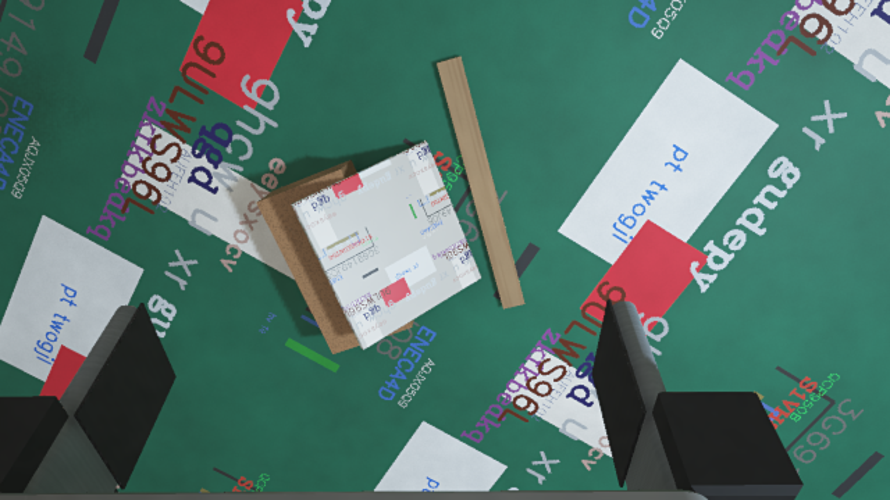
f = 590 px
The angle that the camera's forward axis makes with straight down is 19°.
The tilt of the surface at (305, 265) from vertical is 90°.
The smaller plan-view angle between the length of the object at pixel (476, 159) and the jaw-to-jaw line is 75°.
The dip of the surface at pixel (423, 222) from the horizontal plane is 34°.
